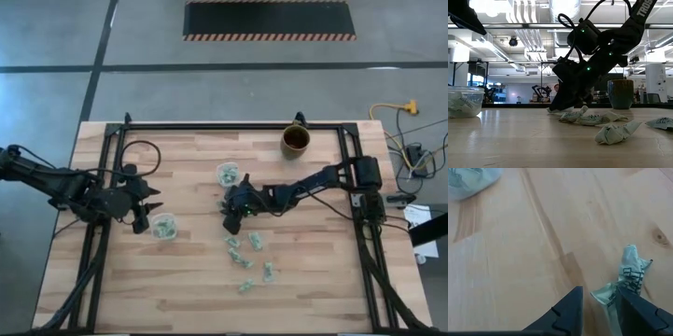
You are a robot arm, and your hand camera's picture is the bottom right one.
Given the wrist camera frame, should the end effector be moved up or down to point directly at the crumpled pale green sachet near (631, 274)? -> up
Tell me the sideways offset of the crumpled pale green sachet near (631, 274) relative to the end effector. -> 1.7cm to the right
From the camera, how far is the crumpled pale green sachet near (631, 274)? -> 10.5cm
